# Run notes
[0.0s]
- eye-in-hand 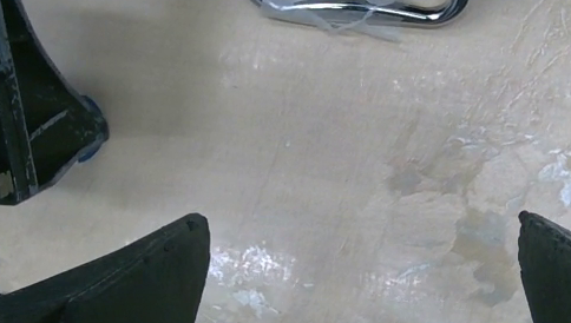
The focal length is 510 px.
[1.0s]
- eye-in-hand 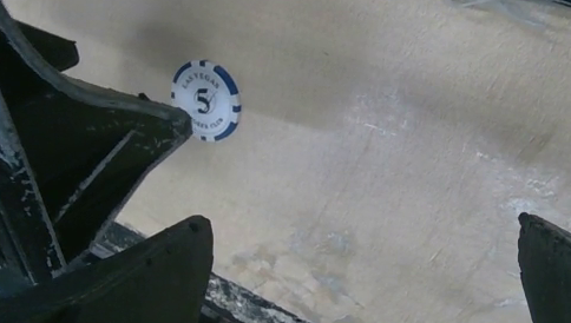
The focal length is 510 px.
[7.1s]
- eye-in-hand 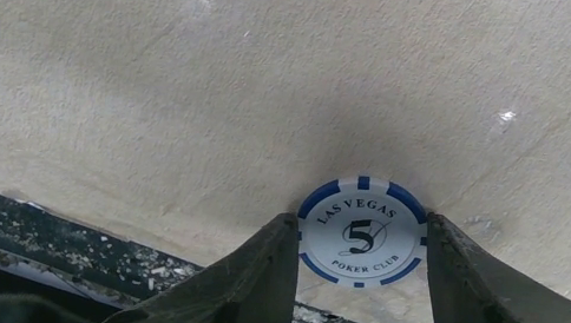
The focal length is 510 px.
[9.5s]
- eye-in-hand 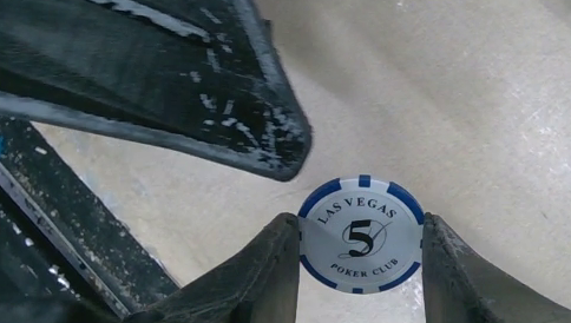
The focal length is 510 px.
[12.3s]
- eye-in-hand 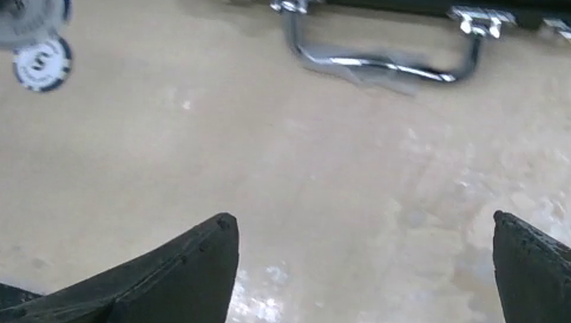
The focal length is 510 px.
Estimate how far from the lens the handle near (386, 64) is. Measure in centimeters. 28.4 centimeters, roughly.
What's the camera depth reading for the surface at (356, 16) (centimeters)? Estimated at 30.1 centimeters.
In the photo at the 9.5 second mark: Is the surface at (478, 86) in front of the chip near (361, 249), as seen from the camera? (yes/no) no
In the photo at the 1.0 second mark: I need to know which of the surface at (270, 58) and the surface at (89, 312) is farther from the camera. That's the surface at (270, 58).
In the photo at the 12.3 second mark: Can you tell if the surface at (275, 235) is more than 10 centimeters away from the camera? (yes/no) yes
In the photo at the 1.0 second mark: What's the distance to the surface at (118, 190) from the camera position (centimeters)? 20.5 centimeters or so.
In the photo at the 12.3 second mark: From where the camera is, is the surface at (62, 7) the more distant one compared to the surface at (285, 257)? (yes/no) no
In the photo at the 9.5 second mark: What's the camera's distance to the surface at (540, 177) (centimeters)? The camera is 18.5 centimeters from the surface at (540, 177).
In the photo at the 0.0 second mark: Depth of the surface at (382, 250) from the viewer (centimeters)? Roughly 25.8 centimeters from the viewpoint.
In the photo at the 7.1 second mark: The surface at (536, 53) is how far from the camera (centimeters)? Depth: 11.6 centimeters.
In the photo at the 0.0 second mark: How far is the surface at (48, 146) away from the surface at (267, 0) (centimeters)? roughly 12.0 centimeters
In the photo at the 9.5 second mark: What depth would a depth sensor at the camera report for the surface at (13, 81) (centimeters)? That's 9.5 centimeters.
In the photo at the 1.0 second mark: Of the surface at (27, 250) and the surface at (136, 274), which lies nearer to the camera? The surface at (136, 274) is nearer.
